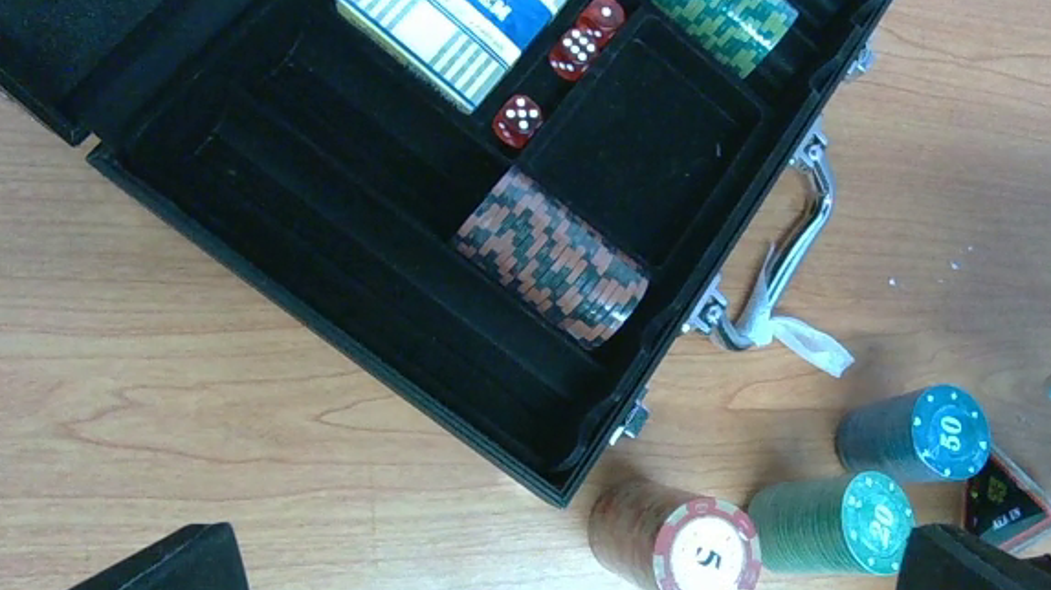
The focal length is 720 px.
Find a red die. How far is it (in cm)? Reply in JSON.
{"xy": [518, 121], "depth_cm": 29.2}
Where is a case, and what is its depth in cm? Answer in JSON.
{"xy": [162, 21], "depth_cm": 23.9}
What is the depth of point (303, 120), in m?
0.281
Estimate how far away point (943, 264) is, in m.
0.371
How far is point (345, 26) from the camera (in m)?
0.277
